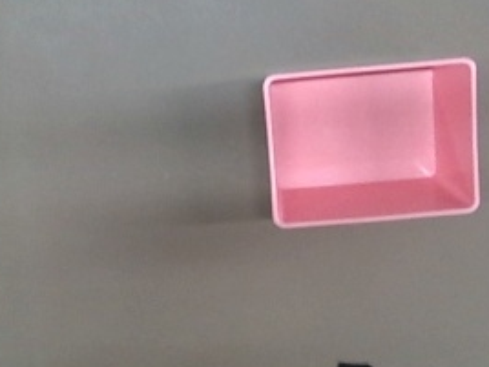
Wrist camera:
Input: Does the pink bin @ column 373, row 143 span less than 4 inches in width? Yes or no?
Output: no
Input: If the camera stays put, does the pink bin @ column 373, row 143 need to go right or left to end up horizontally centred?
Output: left
